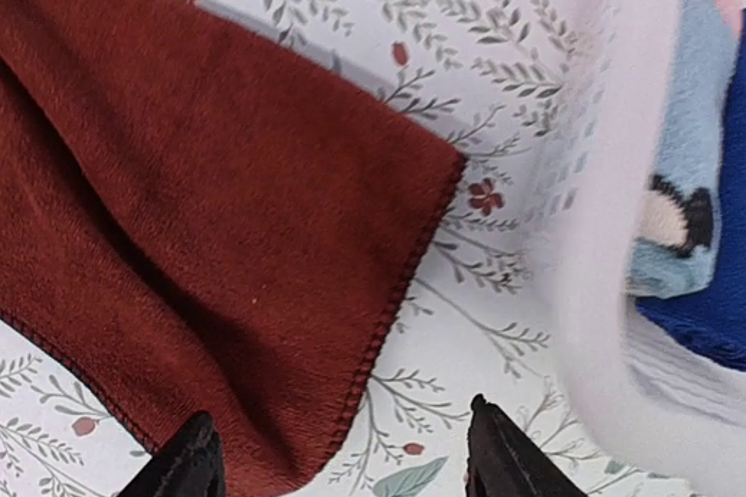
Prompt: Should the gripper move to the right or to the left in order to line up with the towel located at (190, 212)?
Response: left

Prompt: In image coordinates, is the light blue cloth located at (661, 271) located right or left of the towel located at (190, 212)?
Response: right

